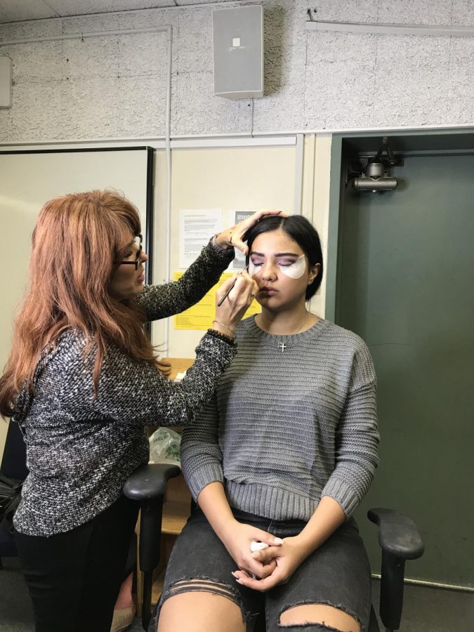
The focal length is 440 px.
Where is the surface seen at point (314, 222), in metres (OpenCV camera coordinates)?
(0.34, -0.40, 1.92)

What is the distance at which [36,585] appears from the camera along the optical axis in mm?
1021

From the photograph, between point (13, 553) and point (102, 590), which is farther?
point (13, 553)

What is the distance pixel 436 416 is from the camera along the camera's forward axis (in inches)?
80.4

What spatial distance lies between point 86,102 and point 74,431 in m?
1.72

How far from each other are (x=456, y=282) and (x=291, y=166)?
35.4 inches

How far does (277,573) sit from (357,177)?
1671 mm

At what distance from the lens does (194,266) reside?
1439mm

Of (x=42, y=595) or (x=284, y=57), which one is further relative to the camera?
(x=284, y=57)

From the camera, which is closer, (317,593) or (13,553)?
(317,593)

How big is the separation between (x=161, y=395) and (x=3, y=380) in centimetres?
36

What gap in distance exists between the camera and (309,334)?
1238 millimetres

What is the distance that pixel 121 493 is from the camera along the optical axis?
3.56ft

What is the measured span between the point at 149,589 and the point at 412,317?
1.53 m

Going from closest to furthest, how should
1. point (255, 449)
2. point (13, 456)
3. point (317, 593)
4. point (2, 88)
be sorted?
point (317, 593), point (255, 449), point (13, 456), point (2, 88)

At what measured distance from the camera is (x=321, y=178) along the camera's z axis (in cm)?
190

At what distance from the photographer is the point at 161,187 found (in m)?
2.06

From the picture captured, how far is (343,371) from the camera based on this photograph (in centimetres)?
116

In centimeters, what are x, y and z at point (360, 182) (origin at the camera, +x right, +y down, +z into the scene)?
(55, -59, 199)

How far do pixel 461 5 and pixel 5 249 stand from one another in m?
2.26

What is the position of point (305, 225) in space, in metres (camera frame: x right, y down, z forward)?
(0.19, -0.25, 1.24)

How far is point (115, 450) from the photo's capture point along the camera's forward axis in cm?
105

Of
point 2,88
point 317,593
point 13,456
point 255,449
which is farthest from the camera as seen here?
point 2,88
